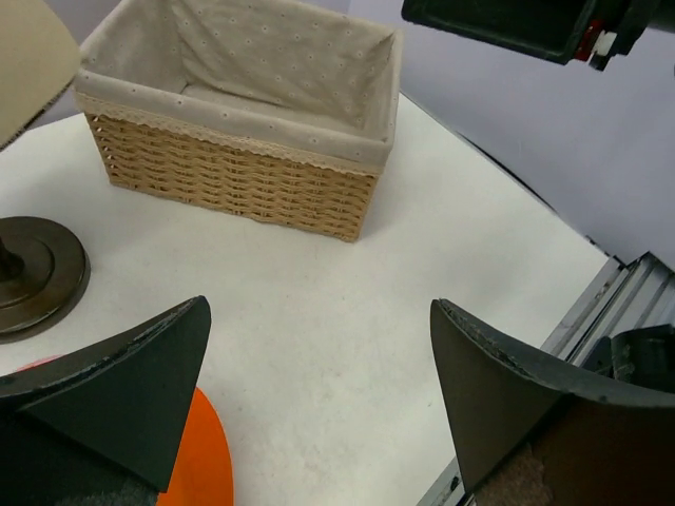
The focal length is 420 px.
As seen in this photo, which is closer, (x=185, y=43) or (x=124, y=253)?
(x=124, y=253)

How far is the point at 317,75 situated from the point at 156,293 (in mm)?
399

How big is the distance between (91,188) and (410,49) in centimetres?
63.0

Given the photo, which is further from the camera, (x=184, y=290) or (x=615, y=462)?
(x=184, y=290)

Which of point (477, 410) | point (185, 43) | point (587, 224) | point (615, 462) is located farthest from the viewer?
point (587, 224)

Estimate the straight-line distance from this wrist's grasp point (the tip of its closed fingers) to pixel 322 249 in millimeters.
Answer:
424

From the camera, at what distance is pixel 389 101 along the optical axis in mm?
491

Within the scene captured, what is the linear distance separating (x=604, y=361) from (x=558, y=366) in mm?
540

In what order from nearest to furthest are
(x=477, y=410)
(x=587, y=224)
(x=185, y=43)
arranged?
(x=477, y=410) → (x=185, y=43) → (x=587, y=224)

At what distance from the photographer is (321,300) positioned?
529 millimetres

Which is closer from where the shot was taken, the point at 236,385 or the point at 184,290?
the point at 236,385

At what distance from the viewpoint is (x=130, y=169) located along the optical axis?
0.529m

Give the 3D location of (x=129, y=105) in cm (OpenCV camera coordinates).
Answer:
(-21.8, -16.0, 43.4)

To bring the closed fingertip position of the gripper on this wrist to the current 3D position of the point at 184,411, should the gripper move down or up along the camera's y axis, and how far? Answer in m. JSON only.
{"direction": "down", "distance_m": 0.029}

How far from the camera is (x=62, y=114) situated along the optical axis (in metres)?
0.608

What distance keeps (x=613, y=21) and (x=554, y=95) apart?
55.0 cm

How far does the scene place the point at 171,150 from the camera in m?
0.487

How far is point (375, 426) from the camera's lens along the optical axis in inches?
18.09

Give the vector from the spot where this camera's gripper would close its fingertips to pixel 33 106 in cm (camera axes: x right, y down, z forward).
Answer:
(-14.7, -9.3, 5.7)

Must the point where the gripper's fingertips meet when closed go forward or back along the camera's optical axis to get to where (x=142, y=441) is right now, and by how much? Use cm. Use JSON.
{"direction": "back", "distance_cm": 5.2}

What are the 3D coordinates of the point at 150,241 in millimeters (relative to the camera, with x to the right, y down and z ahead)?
(-237, -20, 528)

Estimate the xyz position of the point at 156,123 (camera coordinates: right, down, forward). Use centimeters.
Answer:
(-19.5, -14.6, 44.9)

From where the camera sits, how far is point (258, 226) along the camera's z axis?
572 millimetres

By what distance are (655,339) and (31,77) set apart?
555 mm

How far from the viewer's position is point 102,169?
1.879 feet

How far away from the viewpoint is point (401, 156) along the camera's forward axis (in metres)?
0.705

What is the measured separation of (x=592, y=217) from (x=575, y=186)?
63 millimetres
